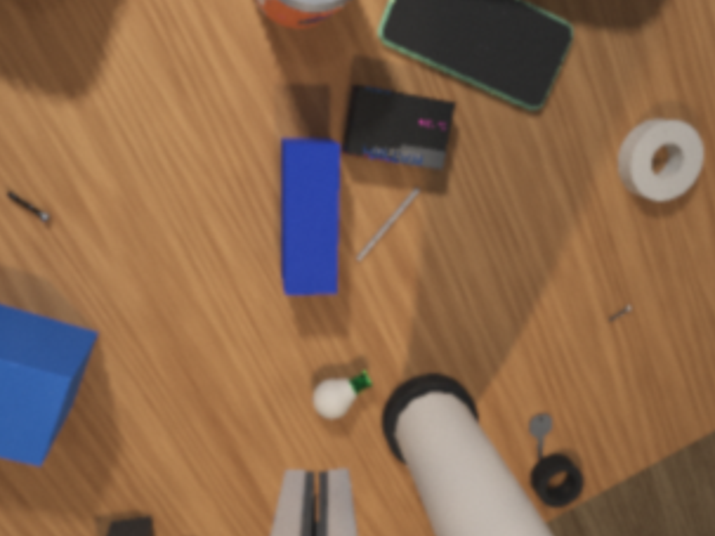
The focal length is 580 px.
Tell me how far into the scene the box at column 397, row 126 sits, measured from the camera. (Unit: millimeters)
447 mm

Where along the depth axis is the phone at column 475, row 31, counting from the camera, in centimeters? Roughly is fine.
45 cm

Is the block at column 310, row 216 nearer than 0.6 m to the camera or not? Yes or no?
yes

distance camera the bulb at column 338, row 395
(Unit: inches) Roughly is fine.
20 in

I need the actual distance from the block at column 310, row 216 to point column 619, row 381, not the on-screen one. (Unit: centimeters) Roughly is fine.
37 cm

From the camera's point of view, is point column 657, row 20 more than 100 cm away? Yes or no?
no

